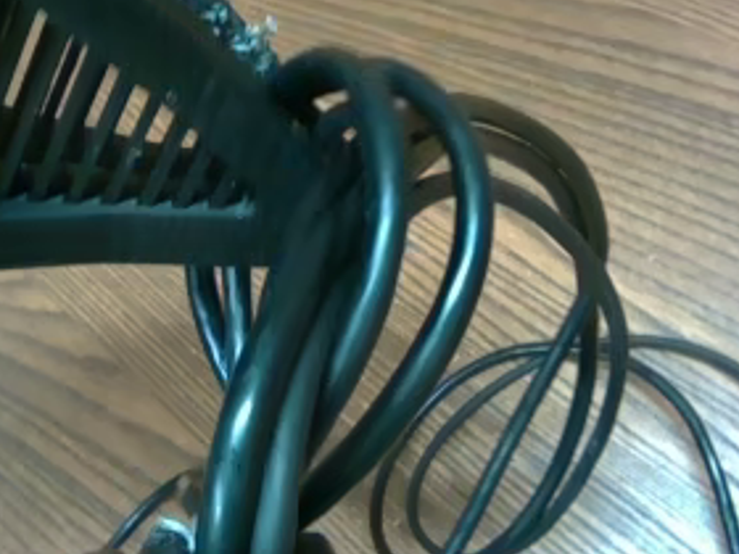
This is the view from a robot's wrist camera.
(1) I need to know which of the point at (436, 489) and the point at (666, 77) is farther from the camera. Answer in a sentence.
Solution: Out of the point at (436, 489) and the point at (666, 77), the one further from the camera is the point at (666, 77).
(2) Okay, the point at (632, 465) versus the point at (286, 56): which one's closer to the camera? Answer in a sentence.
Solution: Comparing the point at (632, 465) with the point at (286, 56), the nearer to the camera is the point at (632, 465).
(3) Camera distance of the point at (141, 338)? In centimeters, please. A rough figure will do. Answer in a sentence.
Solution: From where the picture was taken, the point at (141, 338) is about 40 centimeters away.
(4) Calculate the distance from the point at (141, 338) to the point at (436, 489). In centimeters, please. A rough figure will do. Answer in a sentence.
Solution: The point at (141, 338) and the point at (436, 489) are 16 centimeters apart.
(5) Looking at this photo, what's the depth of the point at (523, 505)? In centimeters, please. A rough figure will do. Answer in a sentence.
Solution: In camera coordinates, the point at (523, 505) has a depth of 33 centimeters.
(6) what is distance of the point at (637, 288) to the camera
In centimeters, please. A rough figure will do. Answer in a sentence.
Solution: The point at (637, 288) has a depth from the camera of 36 centimeters.
